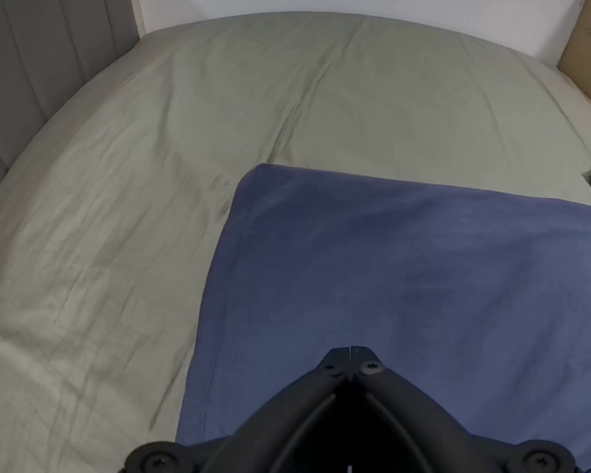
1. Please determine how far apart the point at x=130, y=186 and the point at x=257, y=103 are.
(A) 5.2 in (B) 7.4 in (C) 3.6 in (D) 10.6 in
B
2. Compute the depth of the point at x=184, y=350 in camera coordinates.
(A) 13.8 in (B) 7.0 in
B
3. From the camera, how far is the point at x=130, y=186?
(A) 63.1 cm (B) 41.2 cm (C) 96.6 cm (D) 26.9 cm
D
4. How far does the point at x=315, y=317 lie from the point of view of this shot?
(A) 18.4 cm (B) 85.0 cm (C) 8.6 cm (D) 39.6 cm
A
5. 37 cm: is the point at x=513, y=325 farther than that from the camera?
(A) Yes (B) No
B
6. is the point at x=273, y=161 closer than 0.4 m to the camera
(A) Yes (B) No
A
